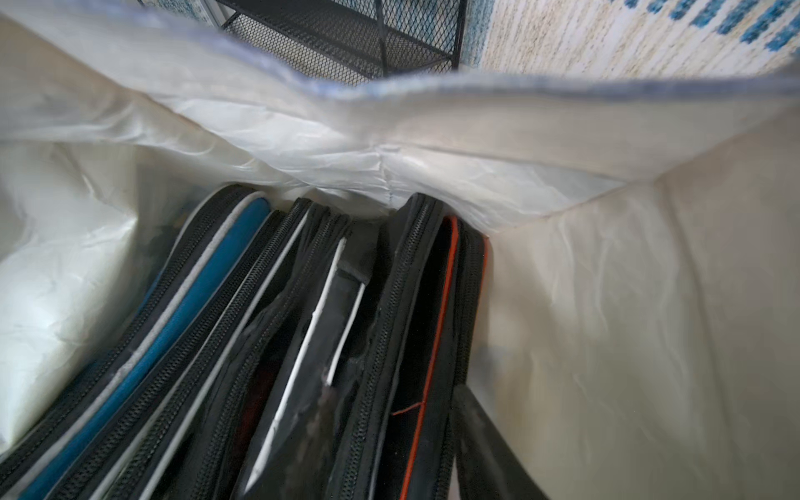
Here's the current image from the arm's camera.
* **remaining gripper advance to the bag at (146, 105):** 4cm
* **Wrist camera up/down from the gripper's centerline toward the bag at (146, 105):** up
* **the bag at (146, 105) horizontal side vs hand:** left
